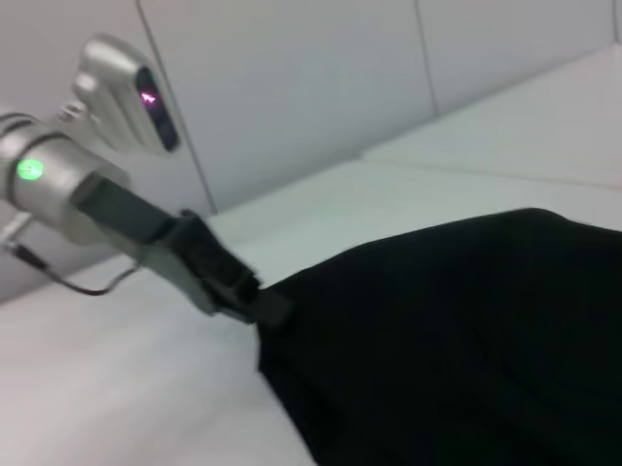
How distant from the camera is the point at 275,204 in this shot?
0.73m

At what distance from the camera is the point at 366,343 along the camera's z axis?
364 mm

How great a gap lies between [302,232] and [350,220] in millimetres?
51

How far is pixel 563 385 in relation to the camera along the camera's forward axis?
287 millimetres

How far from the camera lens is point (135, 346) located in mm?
469

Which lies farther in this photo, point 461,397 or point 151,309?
point 151,309

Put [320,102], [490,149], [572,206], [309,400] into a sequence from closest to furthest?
[309,400]
[572,206]
[490,149]
[320,102]

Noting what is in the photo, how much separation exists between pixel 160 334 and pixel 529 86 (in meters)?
0.74

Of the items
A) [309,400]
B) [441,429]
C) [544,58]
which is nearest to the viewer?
[441,429]

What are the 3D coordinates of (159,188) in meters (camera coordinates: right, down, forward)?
(-0.209, -0.062, 0.785)

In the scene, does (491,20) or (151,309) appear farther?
(491,20)

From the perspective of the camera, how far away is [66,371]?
0.46 metres

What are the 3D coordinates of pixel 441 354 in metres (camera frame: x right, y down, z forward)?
(0.070, 0.068, 0.333)

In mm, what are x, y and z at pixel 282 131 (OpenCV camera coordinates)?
(-49, -148, 841)

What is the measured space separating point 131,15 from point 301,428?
1.965 feet

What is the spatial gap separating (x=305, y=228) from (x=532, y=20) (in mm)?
618

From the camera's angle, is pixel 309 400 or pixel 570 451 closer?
pixel 570 451

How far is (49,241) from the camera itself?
2.428 feet

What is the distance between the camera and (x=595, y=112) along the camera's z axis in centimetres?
72.0

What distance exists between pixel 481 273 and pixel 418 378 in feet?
0.34

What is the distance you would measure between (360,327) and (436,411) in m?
0.10

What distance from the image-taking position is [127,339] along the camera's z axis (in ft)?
1.59

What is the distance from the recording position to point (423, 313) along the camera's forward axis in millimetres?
375
